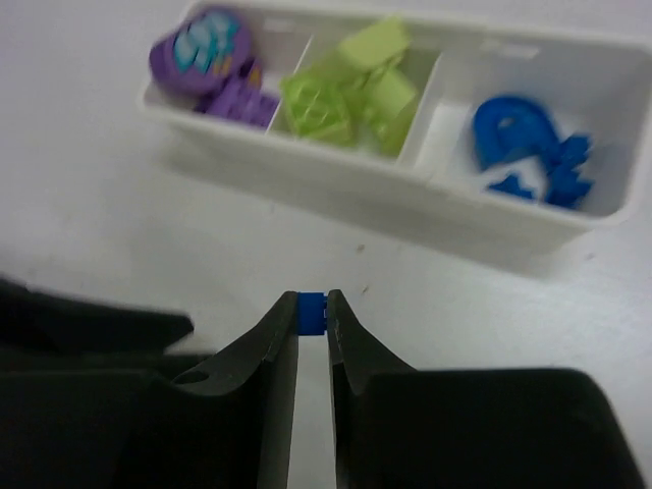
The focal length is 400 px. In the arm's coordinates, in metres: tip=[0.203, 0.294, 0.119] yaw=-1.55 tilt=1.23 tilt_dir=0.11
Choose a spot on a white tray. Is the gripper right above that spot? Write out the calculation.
White tray: pixel (344, 161)
Going straight down, the gripper lands at: (313, 299)
Error right in the picture ≈ 0.006 m
Error up in the picture ≈ 0.078 m
Picture right, in the arm's axes = (cos(yaw), sin(yaw)) = (cos(-1.55), sin(-1.55)) = (0.021, -1.000)
Picture up, in the arm's axes = (-sin(yaw), cos(yaw)) = (1.000, 0.021)
Move = error right × picture right + error up × picture up = 0.006 × (0.021, -1.000) + 0.078 × (1.000, 0.021) = (0.078, -0.004) m
Goal = tip + move = (0.203, 0.294) + (0.078, -0.004) = (0.281, 0.290) m
Length of the move = √(0.078² + (-0.004)²) = 0.078 m
Lined up (within 0.02 m)? 0.078 ≥ 0.02, so no
